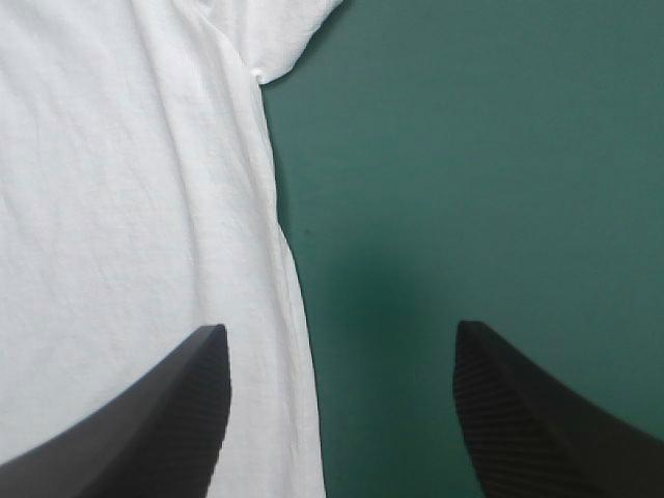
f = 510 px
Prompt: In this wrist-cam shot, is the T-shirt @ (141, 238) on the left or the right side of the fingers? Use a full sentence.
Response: To grasp the T-shirt @ (141, 238), the jaws have to slide left.

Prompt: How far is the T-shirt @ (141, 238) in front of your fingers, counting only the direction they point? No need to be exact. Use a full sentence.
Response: Projected onto the approach axis, the distance from the fingertips to the T-shirt @ (141, 238) comes to 7 inches.

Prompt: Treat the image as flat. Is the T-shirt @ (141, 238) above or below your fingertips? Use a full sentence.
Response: In the image, the T-shirt @ (141, 238) is above the fingertips.

